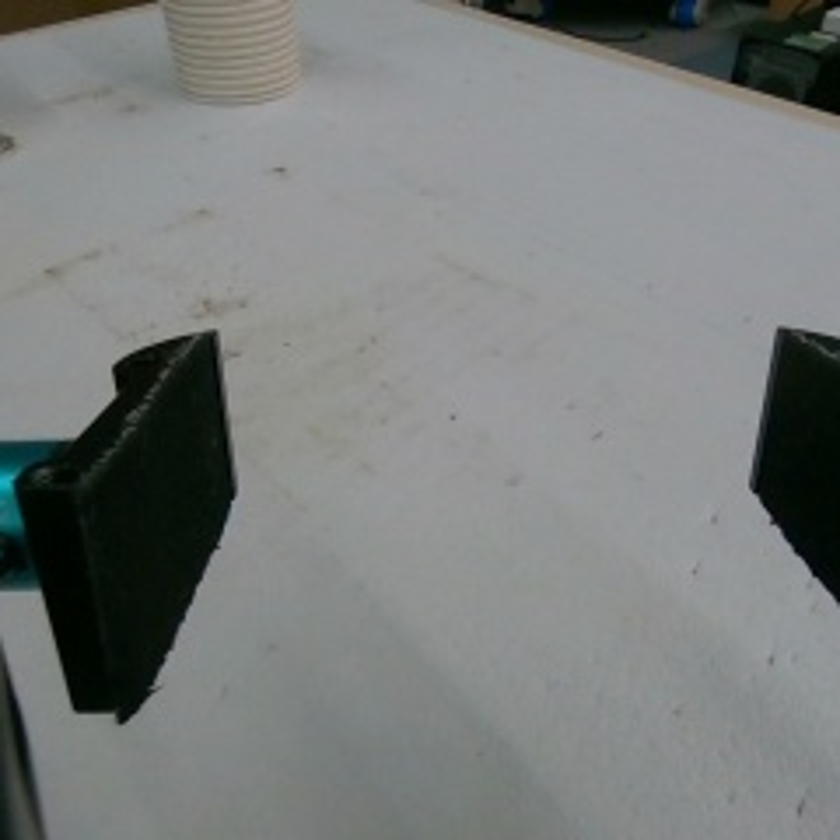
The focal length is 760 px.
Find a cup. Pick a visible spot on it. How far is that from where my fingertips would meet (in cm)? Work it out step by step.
Where the fingertips would meet: at (493, 463), depth ≈ 11.2 cm
Cup: at (229, 36), depth ≈ 40.8 cm
Forward = object depth - fingertip depth = 40.8 - 11.2 = 29.6 cm
Right of the fingertips ≈ -11.9 cm
Down from the fingertips ≈ -21.2 cm
Straight-line distance = √(forward² + right² + down²) = √(29.6² + (-11.9)² + (-21.2)²) = 38.3 cm
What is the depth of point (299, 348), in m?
0.27
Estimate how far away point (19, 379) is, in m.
0.25
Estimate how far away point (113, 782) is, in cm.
15.8
